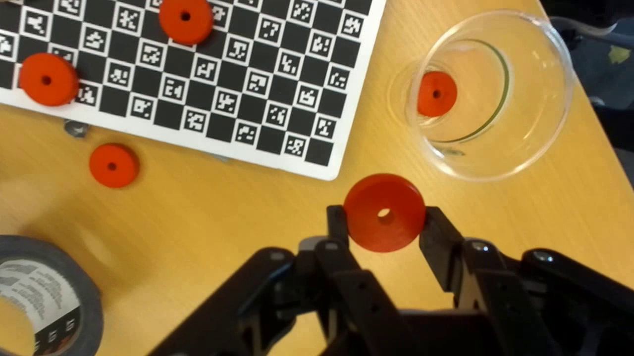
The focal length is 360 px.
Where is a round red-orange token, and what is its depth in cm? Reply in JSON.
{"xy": [384, 204], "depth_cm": 16.2}
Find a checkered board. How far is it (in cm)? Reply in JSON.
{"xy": [245, 97], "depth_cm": 28.1}
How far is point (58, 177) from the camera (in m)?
0.30
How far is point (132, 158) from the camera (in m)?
0.30
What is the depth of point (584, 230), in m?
0.36
